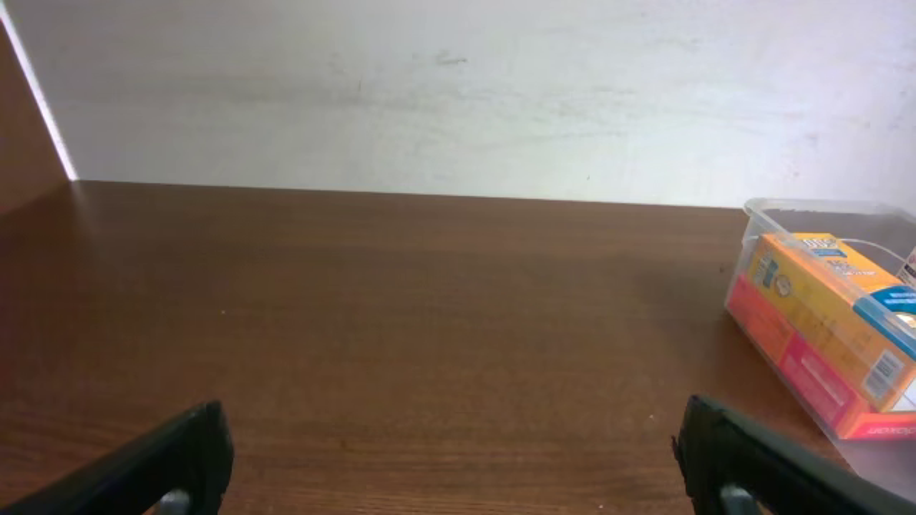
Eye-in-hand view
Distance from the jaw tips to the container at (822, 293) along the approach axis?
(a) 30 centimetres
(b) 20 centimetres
b
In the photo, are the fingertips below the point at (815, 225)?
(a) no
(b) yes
b
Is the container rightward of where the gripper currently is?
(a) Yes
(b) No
a
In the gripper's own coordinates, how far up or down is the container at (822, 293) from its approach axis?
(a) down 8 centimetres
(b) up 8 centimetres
a
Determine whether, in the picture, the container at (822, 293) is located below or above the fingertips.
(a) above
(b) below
a
